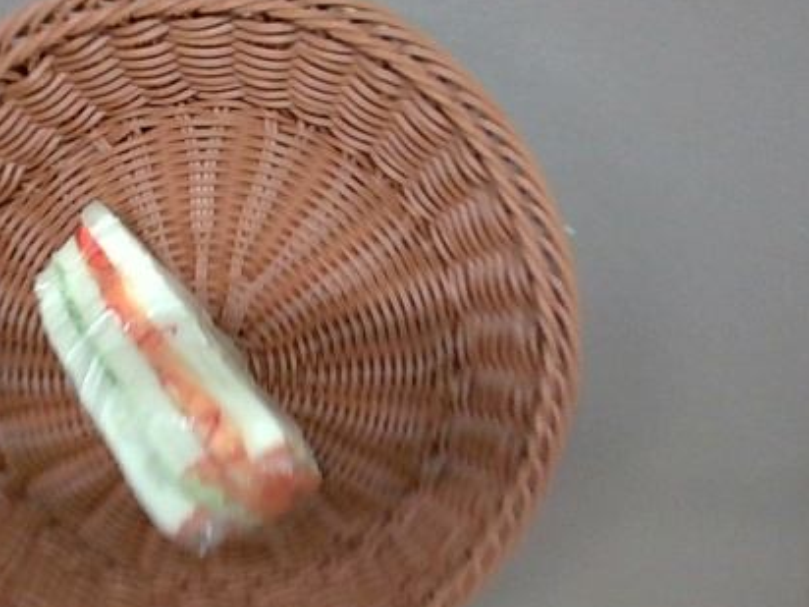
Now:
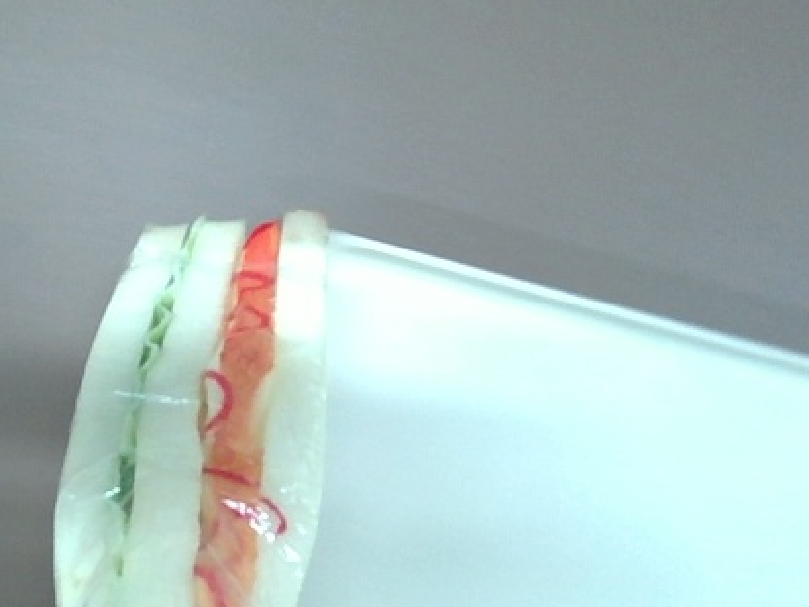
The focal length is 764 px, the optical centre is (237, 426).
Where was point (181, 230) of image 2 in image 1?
moved
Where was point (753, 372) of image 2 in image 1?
out of view
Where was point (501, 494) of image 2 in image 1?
out of view
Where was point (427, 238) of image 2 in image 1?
out of view
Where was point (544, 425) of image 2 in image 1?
out of view
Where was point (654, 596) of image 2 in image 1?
out of view
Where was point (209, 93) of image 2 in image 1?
out of view
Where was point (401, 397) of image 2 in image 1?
out of view
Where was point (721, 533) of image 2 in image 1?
out of view
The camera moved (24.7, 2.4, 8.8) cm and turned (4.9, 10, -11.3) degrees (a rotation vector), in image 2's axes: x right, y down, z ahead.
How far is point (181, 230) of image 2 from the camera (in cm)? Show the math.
In image 1: it moved, so can't triangulate
Estimated depth ~ 17.2 cm
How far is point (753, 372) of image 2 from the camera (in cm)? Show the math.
In image 1: out of view, so can't triangulate
Estimated depth ~ 30.7 cm
